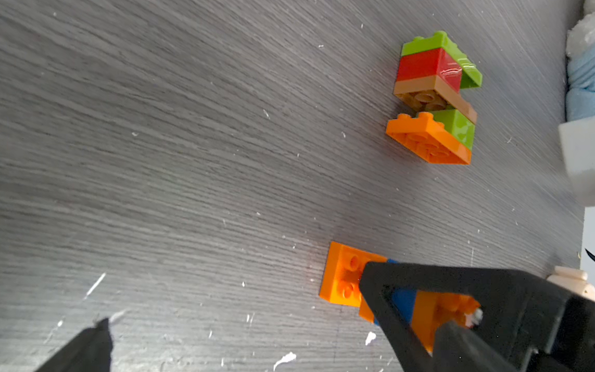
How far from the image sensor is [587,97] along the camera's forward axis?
0.51m

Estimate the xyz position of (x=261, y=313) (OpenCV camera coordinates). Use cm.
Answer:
(-2.0, 6.2, 19.0)

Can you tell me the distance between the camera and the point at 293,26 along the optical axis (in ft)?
0.63

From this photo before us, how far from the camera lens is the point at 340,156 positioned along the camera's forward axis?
0.733 feet

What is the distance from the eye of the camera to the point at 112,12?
12.8 cm

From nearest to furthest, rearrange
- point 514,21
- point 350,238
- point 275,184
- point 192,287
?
point 192,287 < point 275,184 < point 350,238 < point 514,21

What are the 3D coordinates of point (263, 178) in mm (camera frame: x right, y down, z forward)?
(-19, -4, 184)

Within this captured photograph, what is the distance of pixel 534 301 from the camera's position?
121mm

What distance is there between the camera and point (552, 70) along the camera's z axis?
50.4 cm

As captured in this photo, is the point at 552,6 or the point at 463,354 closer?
the point at 463,354

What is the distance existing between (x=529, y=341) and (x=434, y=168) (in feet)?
0.64

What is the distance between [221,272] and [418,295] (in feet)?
0.30

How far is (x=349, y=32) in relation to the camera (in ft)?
0.73

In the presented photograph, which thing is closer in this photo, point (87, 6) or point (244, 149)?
point (87, 6)

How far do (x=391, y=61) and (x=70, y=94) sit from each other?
0.686 ft

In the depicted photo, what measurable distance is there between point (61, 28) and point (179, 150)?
6.3 cm

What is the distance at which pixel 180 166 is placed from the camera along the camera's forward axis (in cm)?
15.3

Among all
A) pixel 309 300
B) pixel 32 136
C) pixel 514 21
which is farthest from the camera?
pixel 514 21

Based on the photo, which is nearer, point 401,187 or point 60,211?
point 60,211

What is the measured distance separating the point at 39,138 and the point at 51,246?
37 mm

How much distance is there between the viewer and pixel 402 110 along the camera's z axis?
10.46 inches

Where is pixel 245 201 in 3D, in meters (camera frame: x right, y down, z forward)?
(-0.027, 0.007, 0.178)

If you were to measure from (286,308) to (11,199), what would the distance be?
0.460 ft
